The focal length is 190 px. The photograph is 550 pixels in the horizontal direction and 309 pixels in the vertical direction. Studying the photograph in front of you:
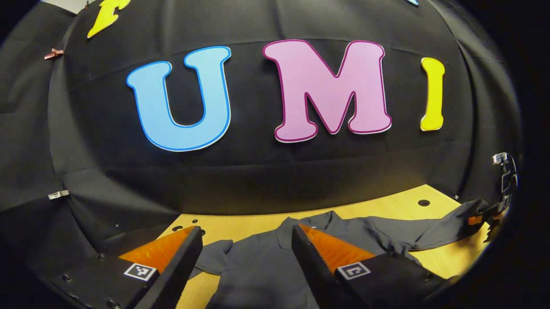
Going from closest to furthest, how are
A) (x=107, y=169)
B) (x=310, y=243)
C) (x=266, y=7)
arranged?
1. (x=310, y=243)
2. (x=266, y=7)
3. (x=107, y=169)

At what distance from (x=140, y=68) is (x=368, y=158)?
76.5cm

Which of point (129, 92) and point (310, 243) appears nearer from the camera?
point (310, 243)

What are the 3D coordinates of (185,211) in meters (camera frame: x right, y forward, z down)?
(-0.352, 0.648, 0.270)

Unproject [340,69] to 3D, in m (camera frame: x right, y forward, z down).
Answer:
(0.184, 0.423, -0.252)

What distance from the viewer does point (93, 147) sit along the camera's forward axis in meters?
0.457

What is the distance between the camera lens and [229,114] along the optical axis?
0.464 metres

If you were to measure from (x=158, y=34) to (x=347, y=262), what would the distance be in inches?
26.71

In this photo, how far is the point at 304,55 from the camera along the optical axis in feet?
1.343

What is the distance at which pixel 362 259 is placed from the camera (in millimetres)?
83

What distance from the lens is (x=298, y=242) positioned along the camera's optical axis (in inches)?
4.93

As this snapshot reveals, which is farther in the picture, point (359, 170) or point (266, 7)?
point (359, 170)

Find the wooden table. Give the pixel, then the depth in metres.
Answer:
(247,226), 0.595 metres

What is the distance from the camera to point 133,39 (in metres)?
0.344

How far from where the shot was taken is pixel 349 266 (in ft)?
0.244

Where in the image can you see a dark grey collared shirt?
[258, 286]

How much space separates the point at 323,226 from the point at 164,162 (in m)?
0.562

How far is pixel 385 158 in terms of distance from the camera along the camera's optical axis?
51.1 centimetres

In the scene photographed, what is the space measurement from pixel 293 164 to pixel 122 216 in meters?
0.727
